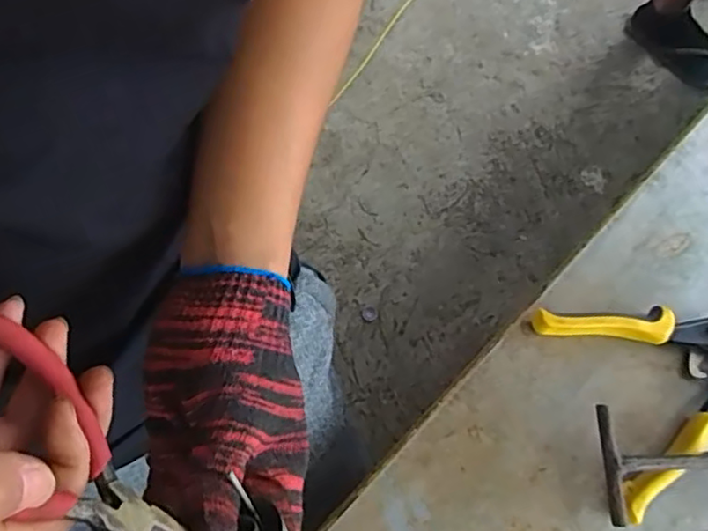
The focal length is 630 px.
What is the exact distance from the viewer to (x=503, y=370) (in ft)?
1.680

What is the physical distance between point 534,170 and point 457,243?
271 mm

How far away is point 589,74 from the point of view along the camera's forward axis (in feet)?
5.221

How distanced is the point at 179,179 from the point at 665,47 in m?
1.667

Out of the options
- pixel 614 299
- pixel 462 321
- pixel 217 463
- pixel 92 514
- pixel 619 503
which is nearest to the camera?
pixel 92 514

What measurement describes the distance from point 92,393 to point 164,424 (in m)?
0.066

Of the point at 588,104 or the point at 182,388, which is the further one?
the point at 588,104

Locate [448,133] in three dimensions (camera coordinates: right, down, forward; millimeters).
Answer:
(214, -306, 1488)

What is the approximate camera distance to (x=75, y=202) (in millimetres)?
284

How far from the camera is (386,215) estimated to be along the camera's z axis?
1.385 metres

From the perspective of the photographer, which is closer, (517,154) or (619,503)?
(619,503)

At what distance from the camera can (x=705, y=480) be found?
19.75 inches

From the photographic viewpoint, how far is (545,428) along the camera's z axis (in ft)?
1.623

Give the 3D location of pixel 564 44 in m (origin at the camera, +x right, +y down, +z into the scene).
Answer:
(0.517, -0.549, 1.622)

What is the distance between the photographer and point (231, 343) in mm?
299

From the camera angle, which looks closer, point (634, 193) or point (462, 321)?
point (634, 193)

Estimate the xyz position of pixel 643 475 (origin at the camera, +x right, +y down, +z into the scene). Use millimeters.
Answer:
(205, 150, 477)

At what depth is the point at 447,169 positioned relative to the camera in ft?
4.761

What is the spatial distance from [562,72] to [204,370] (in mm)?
1494

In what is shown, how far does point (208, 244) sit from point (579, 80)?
144.7cm

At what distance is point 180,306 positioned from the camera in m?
0.317

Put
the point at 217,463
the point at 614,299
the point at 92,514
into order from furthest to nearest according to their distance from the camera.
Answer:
the point at 614,299, the point at 217,463, the point at 92,514

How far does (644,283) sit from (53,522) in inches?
18.89
